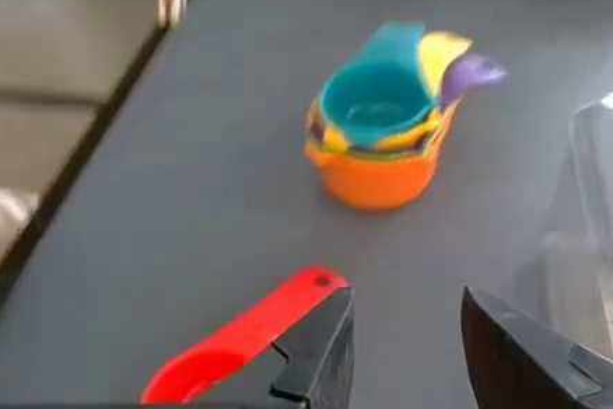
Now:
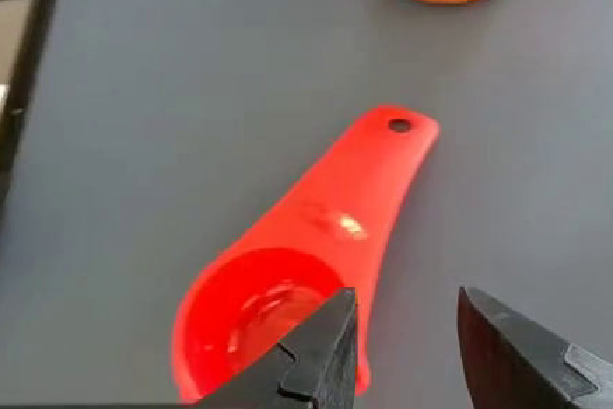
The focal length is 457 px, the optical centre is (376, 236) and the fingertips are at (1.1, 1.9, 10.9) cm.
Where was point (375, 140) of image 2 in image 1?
[304, 289]
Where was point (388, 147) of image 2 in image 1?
[312, 294]
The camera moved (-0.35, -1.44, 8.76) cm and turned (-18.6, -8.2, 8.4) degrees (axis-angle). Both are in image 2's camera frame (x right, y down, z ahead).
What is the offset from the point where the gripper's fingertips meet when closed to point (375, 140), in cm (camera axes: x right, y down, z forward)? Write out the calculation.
Match in image 1: (304, 289)
Lens distortion: small
Without the rotation = (304, 289) rotated by (18.6, 8.2, -8.4) degrees = (367, 145)
Parallax in x = 367 − 375 = -8 px, too small to triangulate
Depth ≈ 17.1 cm
Right of the camera = (x − centre x) × depth ÷ focal length = (375 − 376) × 17.1 ÷ 457 = 0.0 cm
Down from the camera = (y − centre y) × depth ÷ focal length = (140 − 236) × 17.1 ÷ 457 = -3.6 cm
From the fingertips = (right, down, depth) − fingertips = (0.0, -3.6, 17.1) − (1.1, 1.9, 10.9) = (-1.1, -5.5, 6.2) cm
If I closed now, would that point be between the fingertips? no
